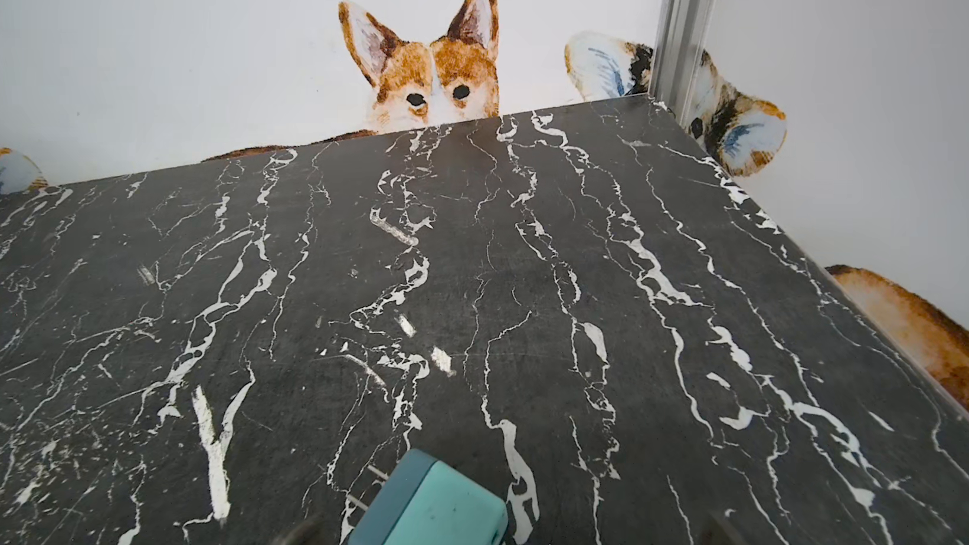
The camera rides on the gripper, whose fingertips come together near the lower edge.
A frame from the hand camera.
Seen from the wrist camera, the teal plug is offset from the fingertips by 3.3 centimeters to the left.
The approach-axis offset between the TCP and the teal plug is 3.3 centimeters.
